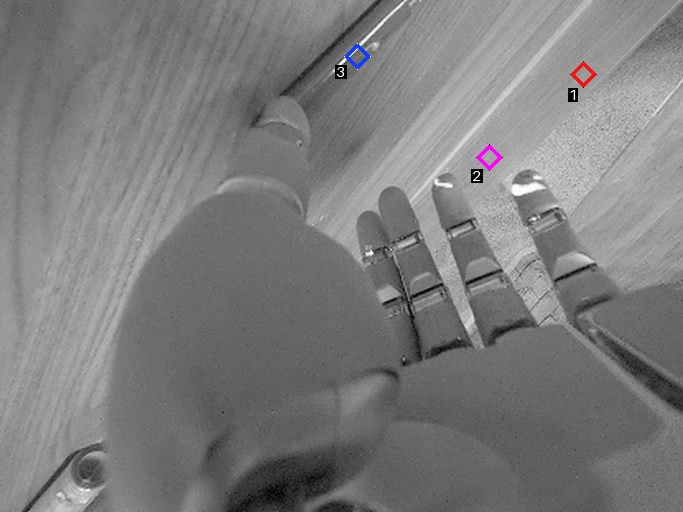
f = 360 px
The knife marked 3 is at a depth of 159 millimeters.
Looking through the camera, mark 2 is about 368 millimeters away.
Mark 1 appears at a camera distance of 345 millimeters.
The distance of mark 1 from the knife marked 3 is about 304 millimeters.
